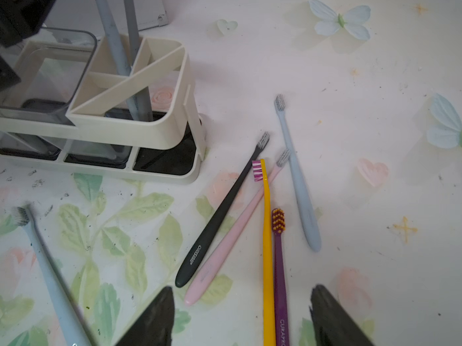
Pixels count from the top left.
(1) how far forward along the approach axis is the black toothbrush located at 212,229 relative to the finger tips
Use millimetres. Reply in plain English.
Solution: 119mm from the fingertips.
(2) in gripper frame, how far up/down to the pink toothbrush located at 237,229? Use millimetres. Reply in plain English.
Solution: The up/down offset of the pink toothbrush located at 237,229 from the tool axis, in the gripper's own frame, is 72mm down.
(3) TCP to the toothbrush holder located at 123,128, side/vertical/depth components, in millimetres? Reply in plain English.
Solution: To get to the toothbrush holder located at 123,128: 87mm to the left, 40mm up and 92mm forward.
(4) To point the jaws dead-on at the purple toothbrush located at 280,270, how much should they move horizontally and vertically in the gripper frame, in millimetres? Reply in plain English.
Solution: To center the purple toothbrush located at 280,270 on the tool axis, the gripper moves 37mm to the right and 97mm down.
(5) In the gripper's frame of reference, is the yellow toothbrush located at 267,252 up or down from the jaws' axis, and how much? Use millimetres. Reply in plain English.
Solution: For the arm to point straight at the yellow toothbrush located at 267,252, its up/down shift in gripper coordinates is 82mm down.
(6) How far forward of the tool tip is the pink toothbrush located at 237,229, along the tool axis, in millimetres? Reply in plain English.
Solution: It's 122mm.
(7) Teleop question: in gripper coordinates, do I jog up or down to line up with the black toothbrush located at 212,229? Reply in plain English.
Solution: In the gripper's own frame, pointing straight at the black toothbrush located at 212,229 requires the gripper to move down.
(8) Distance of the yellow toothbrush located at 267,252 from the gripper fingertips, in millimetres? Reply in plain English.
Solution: 133mm, roughly.
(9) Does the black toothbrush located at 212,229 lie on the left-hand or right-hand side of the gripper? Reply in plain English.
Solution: Going by the photo, left.
